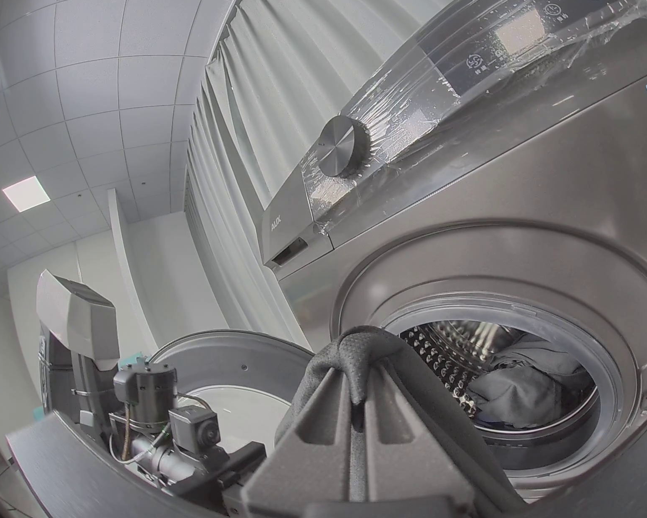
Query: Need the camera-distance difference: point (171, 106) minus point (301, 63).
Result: ~40.6 inches
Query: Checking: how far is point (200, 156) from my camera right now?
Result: ~81.9 inches
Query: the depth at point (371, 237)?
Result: ~8.2 inches
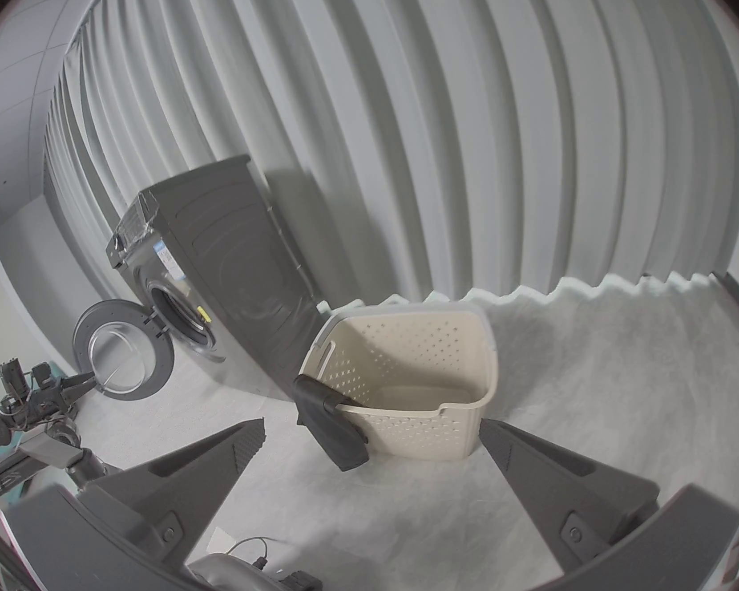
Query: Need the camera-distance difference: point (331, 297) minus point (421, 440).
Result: ~26.9 inches
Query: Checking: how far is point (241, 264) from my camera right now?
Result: ~25.3 inches
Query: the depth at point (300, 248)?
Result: ~38.8 inches
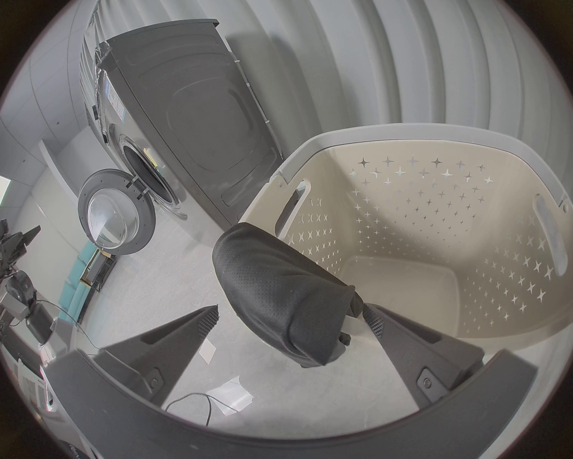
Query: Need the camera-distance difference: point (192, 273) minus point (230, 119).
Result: ~12.6 inches
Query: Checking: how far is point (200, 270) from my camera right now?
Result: ~27.5 inches
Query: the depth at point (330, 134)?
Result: ~8.8 inches
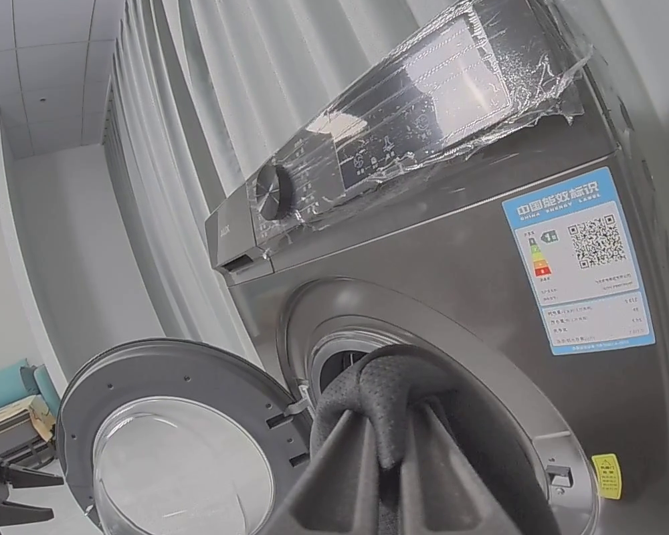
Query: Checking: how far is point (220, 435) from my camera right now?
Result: ~20.4 inches
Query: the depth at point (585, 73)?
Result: ~5.2 inches
